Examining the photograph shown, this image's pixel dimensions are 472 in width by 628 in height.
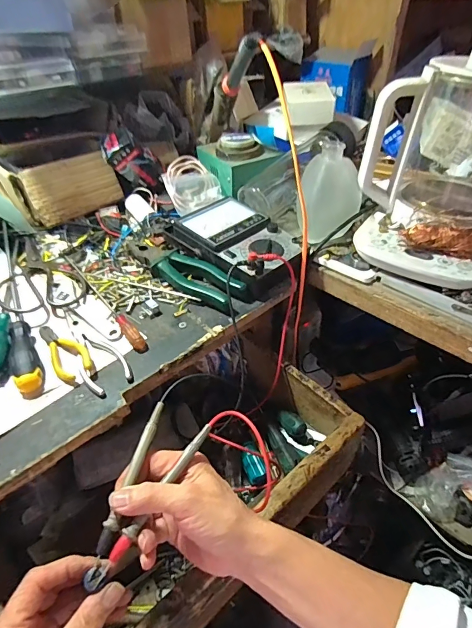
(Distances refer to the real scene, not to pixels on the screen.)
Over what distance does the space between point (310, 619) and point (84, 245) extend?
53.1 centimetres

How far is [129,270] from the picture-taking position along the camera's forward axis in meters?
0.554

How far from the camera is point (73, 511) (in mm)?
442

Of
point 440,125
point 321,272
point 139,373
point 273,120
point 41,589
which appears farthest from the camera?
point 273,120

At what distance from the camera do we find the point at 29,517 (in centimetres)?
44.4

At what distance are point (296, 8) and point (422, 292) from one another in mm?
728

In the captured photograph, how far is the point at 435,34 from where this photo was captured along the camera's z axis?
1.544 m

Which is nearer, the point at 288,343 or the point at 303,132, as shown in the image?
the point at 288,343

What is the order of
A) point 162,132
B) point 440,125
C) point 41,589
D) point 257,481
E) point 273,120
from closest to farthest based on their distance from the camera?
point 41,589 → point 257,481 → point 440,125 → point 162,132 → point 273,120

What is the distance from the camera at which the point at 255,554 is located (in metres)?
0.317

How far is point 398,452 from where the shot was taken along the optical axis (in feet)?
2.275

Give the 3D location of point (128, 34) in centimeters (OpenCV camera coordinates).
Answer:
(-15.8, -40.9, 57.5)

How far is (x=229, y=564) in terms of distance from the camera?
12.81 inches

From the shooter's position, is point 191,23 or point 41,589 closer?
point 41,589

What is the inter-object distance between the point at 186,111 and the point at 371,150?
0.395 metres

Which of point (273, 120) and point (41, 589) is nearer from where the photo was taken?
point (41, 589)

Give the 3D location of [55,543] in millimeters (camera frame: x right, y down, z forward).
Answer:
(-198, 252, 431)

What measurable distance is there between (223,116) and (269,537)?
1.967ft

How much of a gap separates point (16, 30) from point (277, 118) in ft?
1.597

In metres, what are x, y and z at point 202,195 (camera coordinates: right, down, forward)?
(-0.055, -0.196, 0.646)

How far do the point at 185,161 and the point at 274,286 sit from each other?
320mm

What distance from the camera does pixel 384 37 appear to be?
83.3 centimetres

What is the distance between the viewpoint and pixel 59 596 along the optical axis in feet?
1.043
